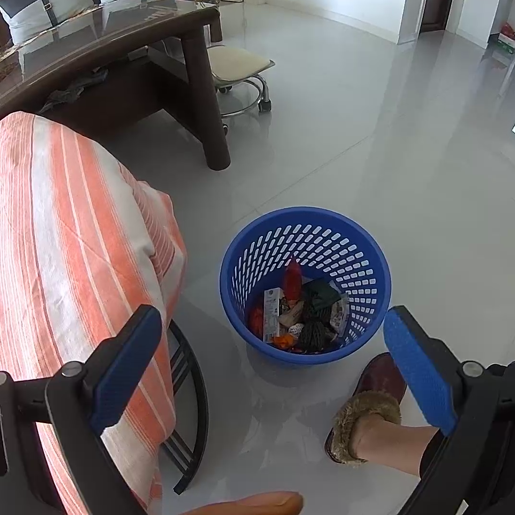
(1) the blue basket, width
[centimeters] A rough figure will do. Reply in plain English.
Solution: Somewhere near 25 centimetres.
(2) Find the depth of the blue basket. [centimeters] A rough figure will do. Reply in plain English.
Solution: Somewhere near 51 centimetres.
